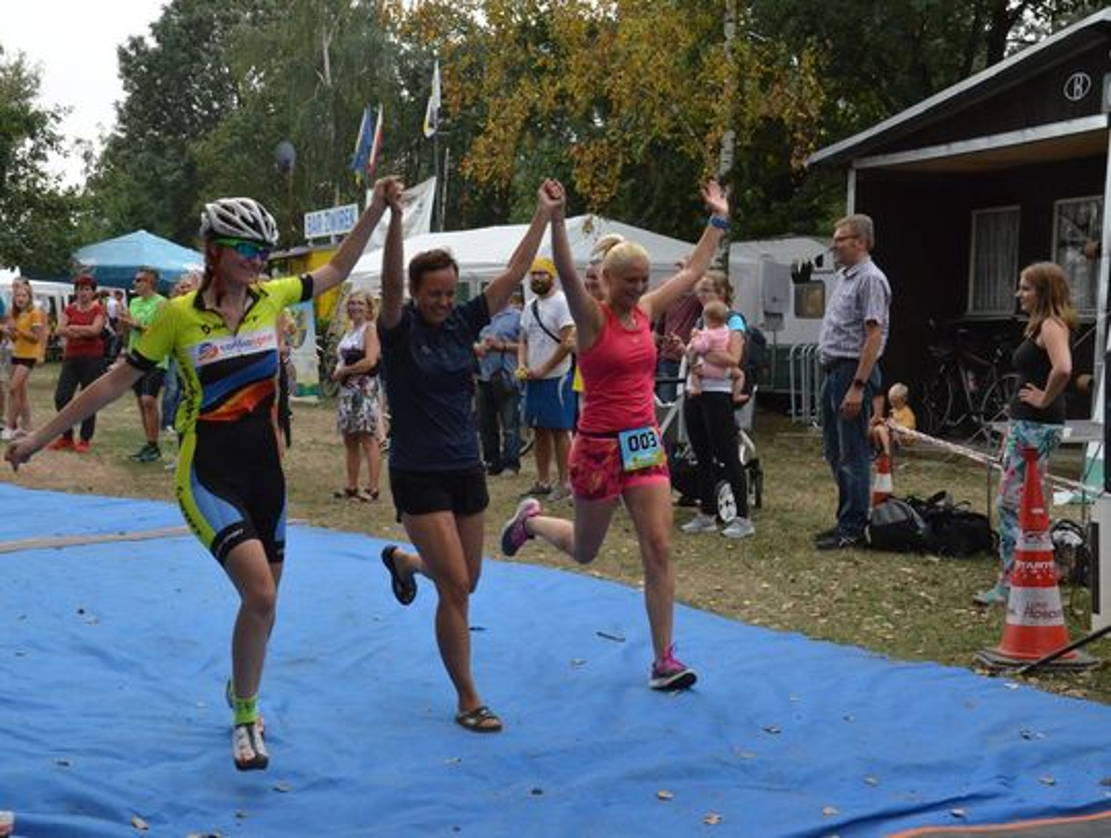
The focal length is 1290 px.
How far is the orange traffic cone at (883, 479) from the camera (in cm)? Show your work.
Edge pixels: (880, 453), (882, 502)
Physical size ≈ 36.3 cm
Apparent size = √((882 − 880)² + (502 − 453)²) = 49 px
Depth = focal length × physical size / apparent size = 1290 × 36.3 / 49 = 955.7 cm
